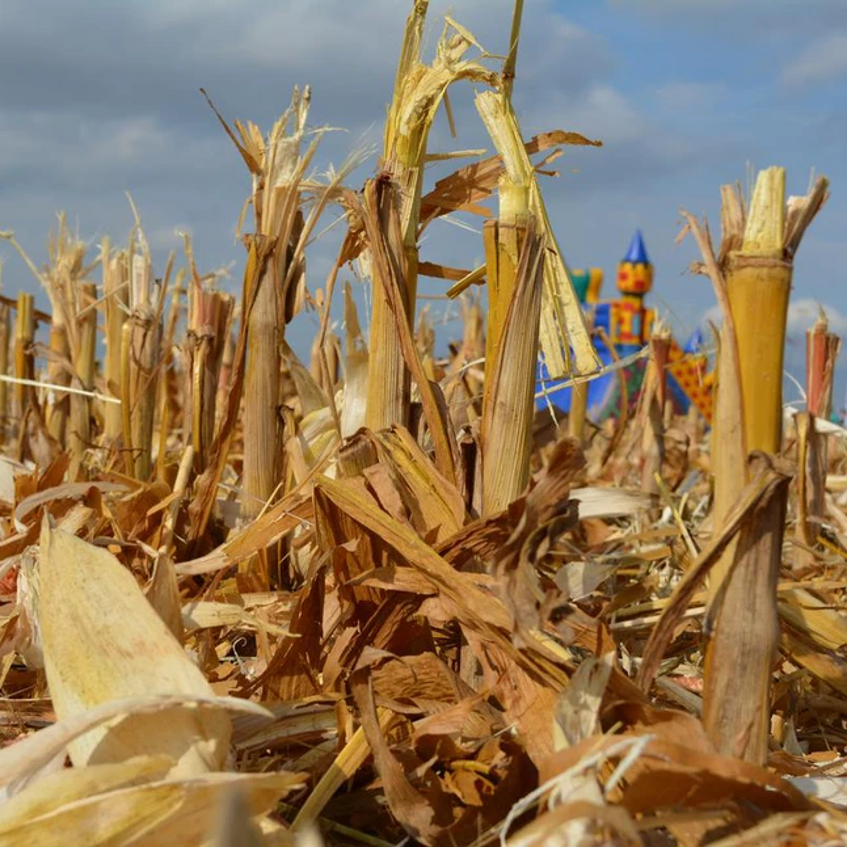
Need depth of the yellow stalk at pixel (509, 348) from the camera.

approx. 1100 millimetres

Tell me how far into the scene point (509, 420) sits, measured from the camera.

approx. 1105 millimetres

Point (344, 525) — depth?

approx. 1128 millimetres

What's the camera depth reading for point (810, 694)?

approx. 1182 millimetres

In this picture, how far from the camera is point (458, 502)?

approx. 1117 millimetres

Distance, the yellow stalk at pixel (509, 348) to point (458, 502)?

approx. 108 millimetres

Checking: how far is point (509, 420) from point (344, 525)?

approx. 132 millimetres

